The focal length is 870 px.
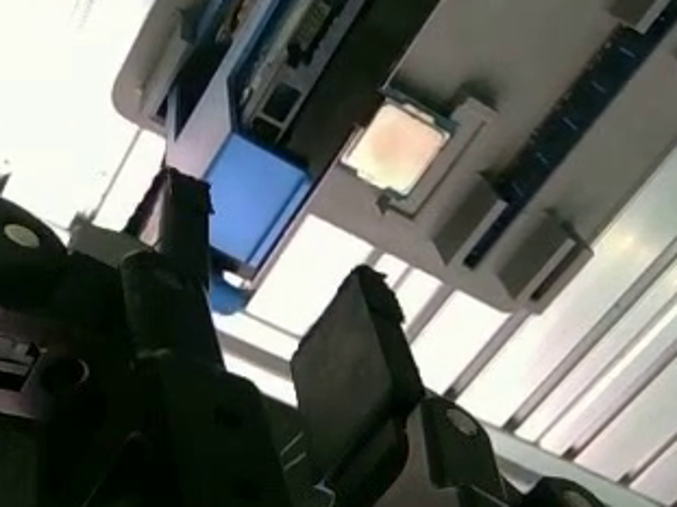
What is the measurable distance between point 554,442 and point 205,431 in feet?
1.319

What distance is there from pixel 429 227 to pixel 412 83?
63mm

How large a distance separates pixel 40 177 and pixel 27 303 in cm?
26.6

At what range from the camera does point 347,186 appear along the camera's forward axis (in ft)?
1.190

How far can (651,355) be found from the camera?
440 millimetres

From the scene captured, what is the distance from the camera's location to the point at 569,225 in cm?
39.0

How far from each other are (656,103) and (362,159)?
0.122 meters

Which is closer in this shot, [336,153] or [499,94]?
[336,153]

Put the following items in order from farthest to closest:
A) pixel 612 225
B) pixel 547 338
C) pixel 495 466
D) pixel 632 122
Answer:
pixel 547 338 → pixel 612 225 → pixel 632 122 → pixel 495 466

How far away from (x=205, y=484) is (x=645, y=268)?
369 mm

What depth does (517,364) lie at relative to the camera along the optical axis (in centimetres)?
43.3

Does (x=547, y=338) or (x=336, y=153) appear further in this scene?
(x=547, y=338)

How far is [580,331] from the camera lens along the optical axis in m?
0.428

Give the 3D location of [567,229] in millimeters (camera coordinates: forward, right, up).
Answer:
(384, 95, 9)

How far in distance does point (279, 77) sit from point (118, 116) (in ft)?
0.574

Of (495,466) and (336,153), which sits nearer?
(495,466)

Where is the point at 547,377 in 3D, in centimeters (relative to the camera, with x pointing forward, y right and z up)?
(44.0, 10.1, -6.2)

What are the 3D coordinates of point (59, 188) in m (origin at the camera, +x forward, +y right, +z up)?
(0.354, -0.117, 0.028)

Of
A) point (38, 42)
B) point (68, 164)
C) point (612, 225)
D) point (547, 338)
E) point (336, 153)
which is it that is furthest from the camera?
point (547, 338)

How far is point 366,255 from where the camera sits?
39.1 cm

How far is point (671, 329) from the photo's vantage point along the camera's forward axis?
1.424 ft

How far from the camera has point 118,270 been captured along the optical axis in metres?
0.117

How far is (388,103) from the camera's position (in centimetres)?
33.7
